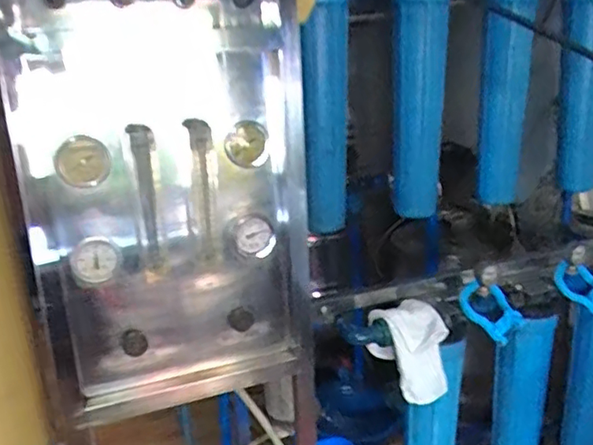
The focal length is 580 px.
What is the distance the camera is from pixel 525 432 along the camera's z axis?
1453 mm

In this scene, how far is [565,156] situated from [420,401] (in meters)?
0.97

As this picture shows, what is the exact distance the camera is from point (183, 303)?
89.7 cm

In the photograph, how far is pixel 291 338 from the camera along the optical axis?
0.97 m

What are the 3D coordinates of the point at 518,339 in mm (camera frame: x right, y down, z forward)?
(506, 266, 1321)

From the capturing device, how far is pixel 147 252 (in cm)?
83.6

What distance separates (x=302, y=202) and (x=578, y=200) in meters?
1.26

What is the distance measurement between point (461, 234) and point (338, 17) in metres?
0.95

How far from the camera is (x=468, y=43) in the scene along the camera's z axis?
1.72 metres

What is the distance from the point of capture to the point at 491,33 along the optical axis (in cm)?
144.6

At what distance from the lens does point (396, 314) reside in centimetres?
118.3

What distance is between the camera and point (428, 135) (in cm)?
139.9

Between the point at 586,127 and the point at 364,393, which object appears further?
the point at 364,393

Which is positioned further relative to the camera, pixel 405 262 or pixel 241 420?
pixel 405 262

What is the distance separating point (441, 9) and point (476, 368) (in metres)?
1.16

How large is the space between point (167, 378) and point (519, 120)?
3.633 ft

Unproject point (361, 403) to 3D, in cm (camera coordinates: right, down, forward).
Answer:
(24.4, 68.6, 220.7)

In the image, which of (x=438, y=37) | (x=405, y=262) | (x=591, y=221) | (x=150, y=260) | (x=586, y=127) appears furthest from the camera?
(x=405, y=262)

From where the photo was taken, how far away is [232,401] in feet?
5.00

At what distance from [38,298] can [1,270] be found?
267 millimetres

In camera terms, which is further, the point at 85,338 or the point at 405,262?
the point at 405,262

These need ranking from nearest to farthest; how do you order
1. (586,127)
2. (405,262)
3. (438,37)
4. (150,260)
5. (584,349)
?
(150,260)
(438,37)
(584,349)
(586,127)
(405,262)

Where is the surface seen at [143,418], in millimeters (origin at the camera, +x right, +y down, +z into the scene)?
(-595, 764, 2291)
